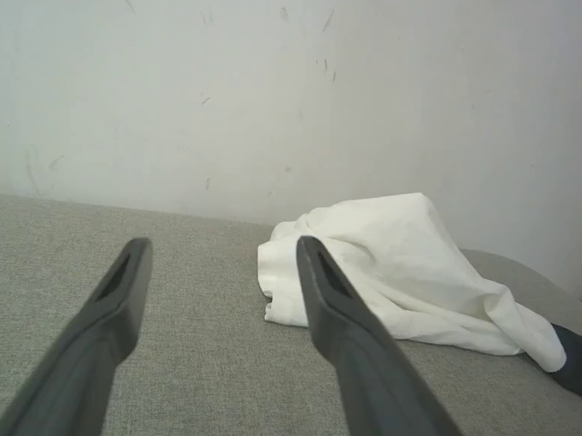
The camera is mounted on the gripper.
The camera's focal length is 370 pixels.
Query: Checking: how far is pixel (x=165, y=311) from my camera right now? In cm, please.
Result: 28.0 cm
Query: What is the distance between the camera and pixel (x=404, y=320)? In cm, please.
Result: 33.9 cm
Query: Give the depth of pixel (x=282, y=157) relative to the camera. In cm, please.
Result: 59.5 cm
